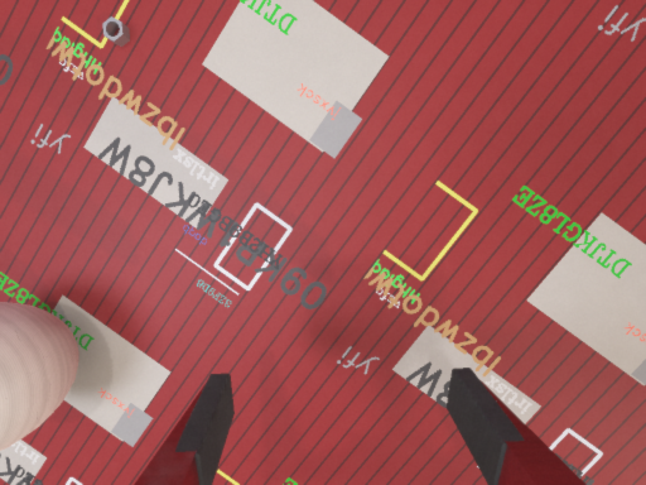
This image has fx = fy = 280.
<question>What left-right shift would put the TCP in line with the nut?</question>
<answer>For the nut: 4.3 in left.</answer>
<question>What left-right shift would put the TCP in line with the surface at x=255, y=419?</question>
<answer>For the surface at x=255, y=419: 1.7 in left.</answer>
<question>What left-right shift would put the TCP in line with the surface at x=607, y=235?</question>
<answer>For the surface at x=607, y=235: 5.2 in right.</answer>
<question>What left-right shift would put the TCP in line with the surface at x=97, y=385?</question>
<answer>For the surface at x=97, y=385: 5.3 in left.</answer>
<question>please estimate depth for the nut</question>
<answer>Around 5.5 in.</answer>
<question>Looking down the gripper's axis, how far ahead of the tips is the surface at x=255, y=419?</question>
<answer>Something like 1.6 in.</answer>
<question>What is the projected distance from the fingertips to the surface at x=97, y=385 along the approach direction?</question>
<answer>About 2.0 in along the axis.</answer>
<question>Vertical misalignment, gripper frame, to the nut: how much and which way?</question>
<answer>Looks like 5.7 in up.</answer>
